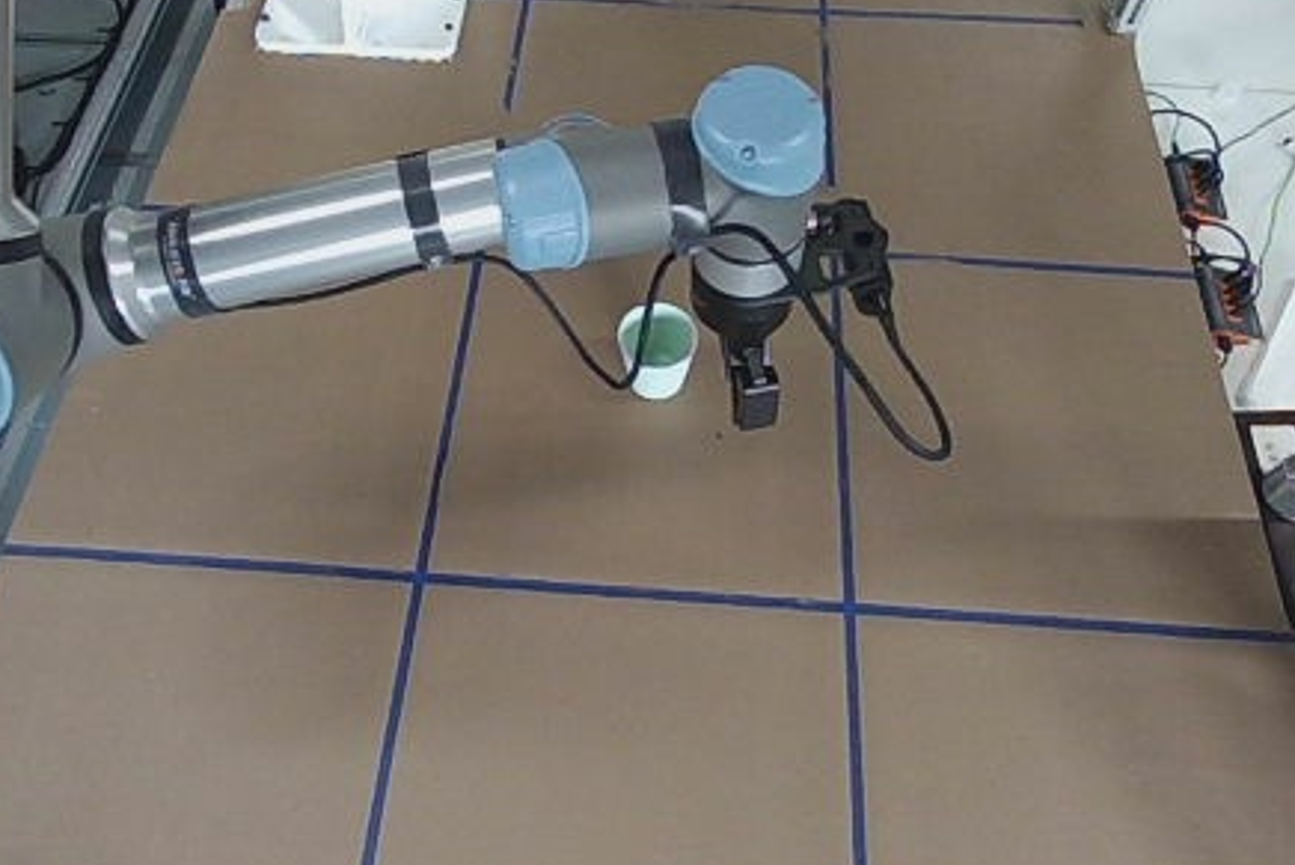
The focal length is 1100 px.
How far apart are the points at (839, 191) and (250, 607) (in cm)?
77.3
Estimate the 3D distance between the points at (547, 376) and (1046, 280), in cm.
56.3
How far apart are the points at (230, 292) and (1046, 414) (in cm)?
80.5
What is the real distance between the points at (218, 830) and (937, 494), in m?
0.705
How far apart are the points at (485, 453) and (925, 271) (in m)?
0.525
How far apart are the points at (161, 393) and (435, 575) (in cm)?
35.5
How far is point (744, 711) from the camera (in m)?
0.956
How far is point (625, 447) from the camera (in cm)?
110.1
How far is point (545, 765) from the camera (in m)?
0.931
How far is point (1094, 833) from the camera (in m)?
0.902
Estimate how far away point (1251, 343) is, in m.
1.281
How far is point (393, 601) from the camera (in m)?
1.009
